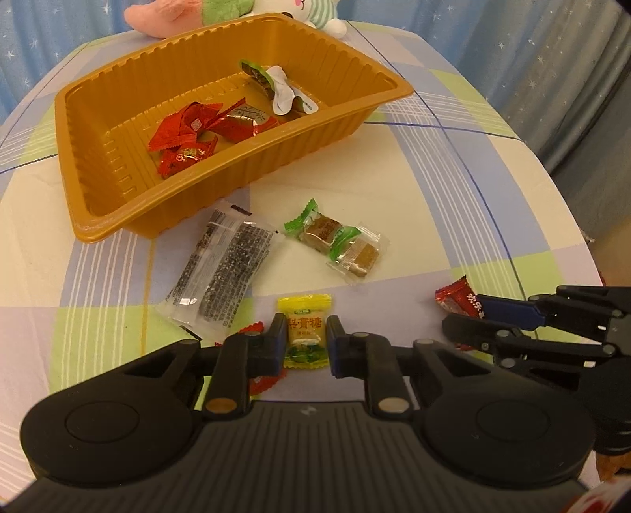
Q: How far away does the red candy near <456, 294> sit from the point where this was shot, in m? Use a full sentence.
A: The red candy near <456, 294> appears at a camera distance of 0.180 metres.
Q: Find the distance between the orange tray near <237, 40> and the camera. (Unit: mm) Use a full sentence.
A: From the viewpoint of this photo, the orange tray near <237, 40> is 267 millimetres away.
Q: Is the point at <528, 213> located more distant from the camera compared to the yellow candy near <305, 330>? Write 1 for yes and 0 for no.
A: 1
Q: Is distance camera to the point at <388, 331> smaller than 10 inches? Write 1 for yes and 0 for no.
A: 1
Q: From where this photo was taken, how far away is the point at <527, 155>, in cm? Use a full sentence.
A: The z-distance from the camera to the point at <527, 155> is 31.2 centimetres.
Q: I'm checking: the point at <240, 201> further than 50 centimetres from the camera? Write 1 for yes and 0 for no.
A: 0
